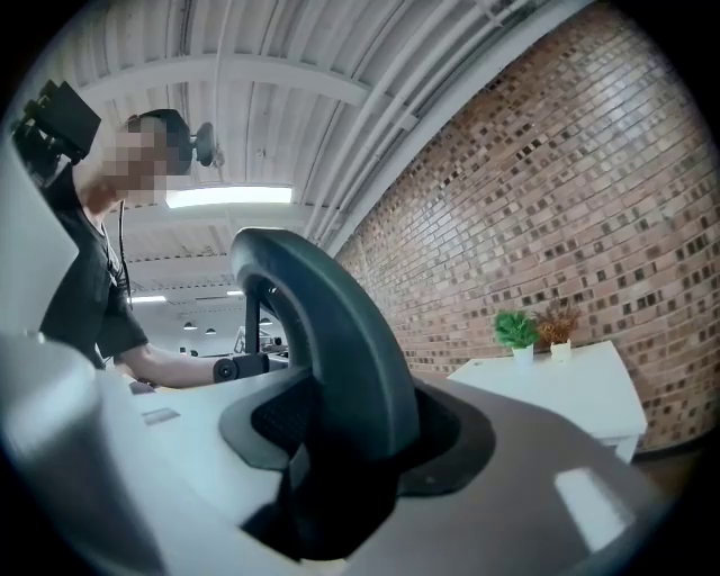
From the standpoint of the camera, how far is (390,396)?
6.0 cm

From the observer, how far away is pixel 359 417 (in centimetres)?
6.6

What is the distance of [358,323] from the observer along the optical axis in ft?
0.212

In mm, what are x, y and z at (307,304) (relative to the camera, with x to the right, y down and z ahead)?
(-24, 8, 73)

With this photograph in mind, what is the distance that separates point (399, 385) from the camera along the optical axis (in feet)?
0.204

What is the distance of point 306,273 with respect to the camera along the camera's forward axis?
71 mm

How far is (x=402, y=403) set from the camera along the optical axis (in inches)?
2.40

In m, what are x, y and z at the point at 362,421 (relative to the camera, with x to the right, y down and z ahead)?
(0.001, 0.062, 0.065)

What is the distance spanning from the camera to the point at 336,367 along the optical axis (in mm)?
70

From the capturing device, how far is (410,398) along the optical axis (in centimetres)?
6.3

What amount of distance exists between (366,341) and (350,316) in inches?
0.45

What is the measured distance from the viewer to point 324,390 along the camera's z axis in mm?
74

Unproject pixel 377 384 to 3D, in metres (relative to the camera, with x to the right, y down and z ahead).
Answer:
(0.006, 0.039, 0.062)
